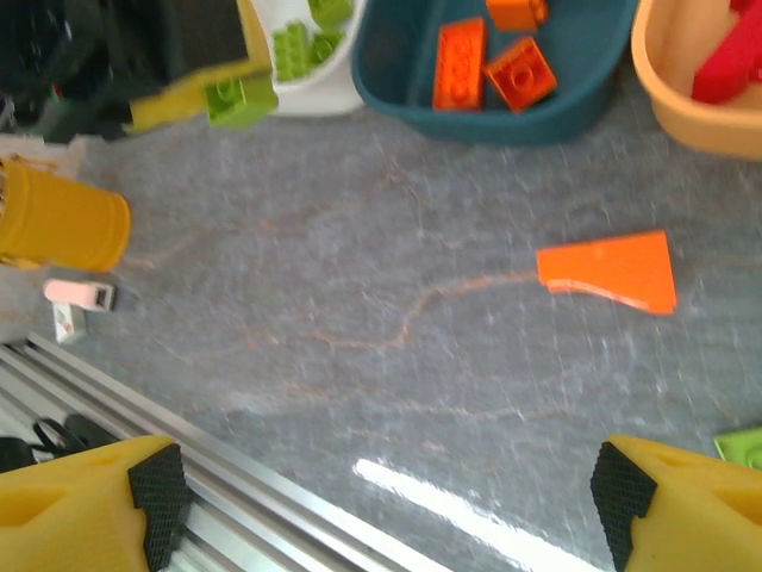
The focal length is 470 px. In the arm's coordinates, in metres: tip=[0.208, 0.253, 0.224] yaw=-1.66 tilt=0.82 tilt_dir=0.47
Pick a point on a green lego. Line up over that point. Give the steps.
Green lego: pixel (744, 445)
Where the gripper would land: (562, 407)
Offset right in the picture ≈ 0.083 m
Offset up in the picture ≈ -0.015 m
Picture right, in the arm's axes = (cos(yaw), sin(yaw)) = (cos(-1.66), sin(-1.66)) = (-0.089, -0.996)
Picture up, in the arm's axes = (-sin(yaw), cos(yaw)) = (0.996, -0.089)
Move = offset right * picture right + offset up * picture up = 0.083 * (-0.089, -0.996) + (-0.015) * (0.996, -0.089) = (-0.022, -0.081) m
New position = tip + move = (0.208, 0.253) + (-0.022, -0.081) = (0.186, 0.172) m
Length of the move = sqrt((-0.022)^2 + (-0.081)^2) = 0.084 m
Lined up before moving (within 0.02 m)? 0.084 >= 0.02, so no
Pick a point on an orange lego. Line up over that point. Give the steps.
Orange lego: pixel (609, 272)
Where the gripper would land: (562, 407)
Offset right in the picture ≈ 0.034 m
Offset up in the picture ≈ 0.070 m
Picture right, in the arm's axes = (cos(yaw), sin(yaw)) = (cos(-1.66), sin(-1.66)) = (-0.089, -0.996)
Picture up, in the arm's axes = (-sin(yaw), cos(yaw)) = (0.996, -0.089)
Move = offset right * picture right + offset up * picture up = 0.034 * (-0.089, -0.996) + 0.070 * (0.996, -0.089) = (0.067, -0.040) m
New position = tip + move = (0.208, 0.253) + (0.067, -0.040) = (0.275, 0.213) m
Length of the move = sqrt(0.067^2 + (-0.040)^2) = 0.078 m
Lined up before moving (within 0.02 m)? 0.078 >= 0.02, so no
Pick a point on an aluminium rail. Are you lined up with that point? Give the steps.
Aluminium rail: pixel (223, 462)
Where the gripper would land: (562, 407)
Offset right in the picture ≈ -0.272 m
Offset up in the picture ≈ -0.051 m
Picture right, in the arm's axes = (cos(yaw), sin(yaw)) = (cos(-1.66), sin(-1.66)) = (-0.089, -0.996)
Picture up, in the arm's axes = (-sin(yaw), cos(yaw)) = (0.996, -0.089)
Move = offset right * picture right + offset up * picture up = -0.272 * (-0.089, -0.996) + (-0.051) * (0.996, -0.089) = (-0.027, 0.275) m
New position = tip + move = (0.208, 0.253) + (-0.027, 0.275) = (0.181, 0.528) m
Length of the move = sqrt((-0.027)^2 + 0.275^2) = 0.276 m
Lined up (within 0.02 m)? 0.276 >= 0.02, so no
